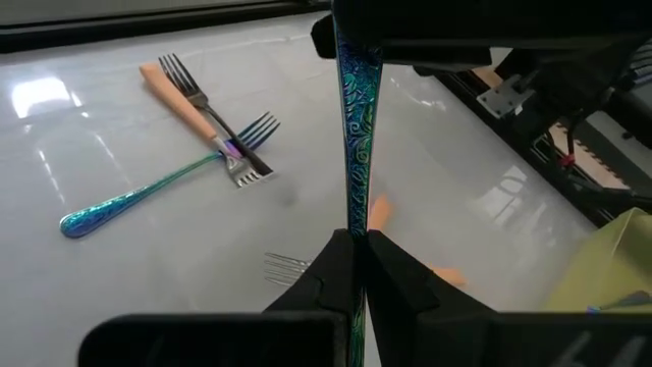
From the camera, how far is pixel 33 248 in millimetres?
233

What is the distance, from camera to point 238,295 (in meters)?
0.262

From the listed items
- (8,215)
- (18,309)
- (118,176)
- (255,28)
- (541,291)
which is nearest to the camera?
(18,309)

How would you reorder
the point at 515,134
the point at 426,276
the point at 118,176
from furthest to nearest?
the point at 515,134
the point at 118,176
the point at 426,276

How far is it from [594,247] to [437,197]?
0.219 metres

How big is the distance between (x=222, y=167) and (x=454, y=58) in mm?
250

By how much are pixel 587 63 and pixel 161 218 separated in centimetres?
52.5

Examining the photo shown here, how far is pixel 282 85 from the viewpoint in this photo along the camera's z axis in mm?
422

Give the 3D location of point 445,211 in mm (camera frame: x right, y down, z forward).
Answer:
(141, 30, 398)

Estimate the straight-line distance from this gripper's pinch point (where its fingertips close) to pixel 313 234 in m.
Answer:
0.209

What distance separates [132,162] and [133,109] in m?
0.066

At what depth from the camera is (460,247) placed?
37.4cm

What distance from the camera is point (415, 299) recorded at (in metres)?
0.063

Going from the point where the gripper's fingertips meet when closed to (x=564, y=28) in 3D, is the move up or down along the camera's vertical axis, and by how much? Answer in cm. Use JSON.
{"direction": "up", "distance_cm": 5.9}

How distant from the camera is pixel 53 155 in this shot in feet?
0.900

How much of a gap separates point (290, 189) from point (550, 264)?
34.0 centimetres

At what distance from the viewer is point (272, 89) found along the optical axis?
1.349 feet

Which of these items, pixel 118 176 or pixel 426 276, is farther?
pixel 118 176

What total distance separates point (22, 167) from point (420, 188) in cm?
38.5

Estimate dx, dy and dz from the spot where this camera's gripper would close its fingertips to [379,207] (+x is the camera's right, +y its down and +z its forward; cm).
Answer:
(4.4, 0.3, 24.7)

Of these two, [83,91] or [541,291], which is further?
[541,291]

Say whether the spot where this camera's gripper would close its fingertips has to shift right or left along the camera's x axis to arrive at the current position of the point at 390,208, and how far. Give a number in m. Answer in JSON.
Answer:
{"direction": "right", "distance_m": 0.058}

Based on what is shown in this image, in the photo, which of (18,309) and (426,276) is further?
(18,309)

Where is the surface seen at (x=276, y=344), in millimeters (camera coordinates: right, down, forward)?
(-6, 17, 36)

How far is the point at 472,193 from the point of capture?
0.436 meters

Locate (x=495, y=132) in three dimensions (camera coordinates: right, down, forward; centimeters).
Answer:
(27.6, -9.1, 54.4)

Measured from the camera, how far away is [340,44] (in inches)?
3.30
